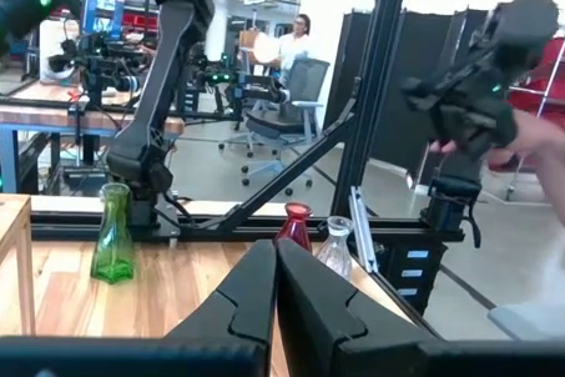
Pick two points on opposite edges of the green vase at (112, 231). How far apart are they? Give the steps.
True size ≈ 14.3 cm
Opposite edges: (112, 184), (112, 282)
Apparent size = 282 - 184 = 98 px
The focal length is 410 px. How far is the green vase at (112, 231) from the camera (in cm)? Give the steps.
Distance = focal length * true size / apparent size = 410 * 14.3 / 98 = 59.8 cm
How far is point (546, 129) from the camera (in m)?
0.500
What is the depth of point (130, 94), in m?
1.719
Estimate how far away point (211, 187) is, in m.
3.222
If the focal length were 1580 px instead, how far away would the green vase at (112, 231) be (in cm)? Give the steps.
Distance = focal length * true size / apparent size = 1580 * 14.3 / 98 = 230.6 cm
